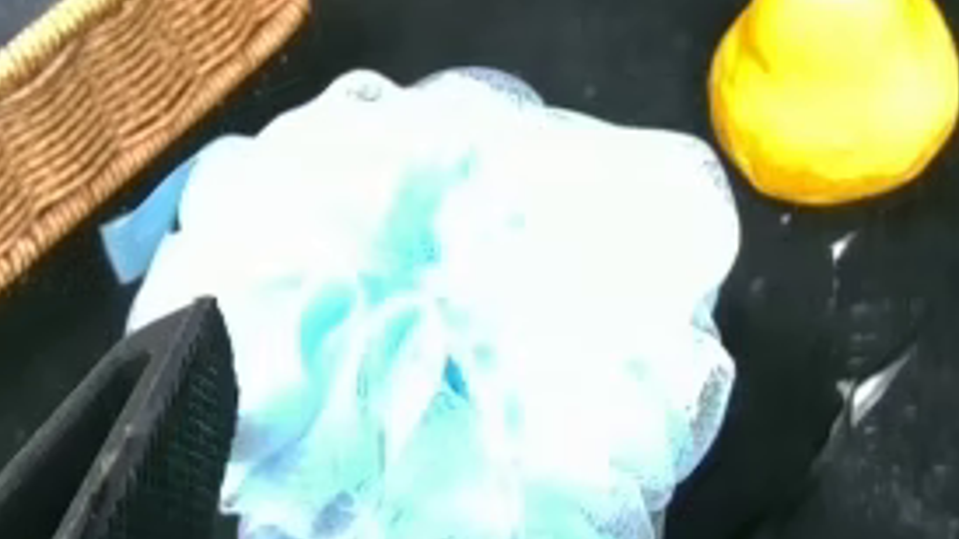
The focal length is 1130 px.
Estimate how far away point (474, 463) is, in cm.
22.3
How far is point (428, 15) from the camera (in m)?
0.387
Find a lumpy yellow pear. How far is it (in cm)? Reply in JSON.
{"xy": [834, 89], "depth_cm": 30.4}
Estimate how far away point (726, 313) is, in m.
0.335
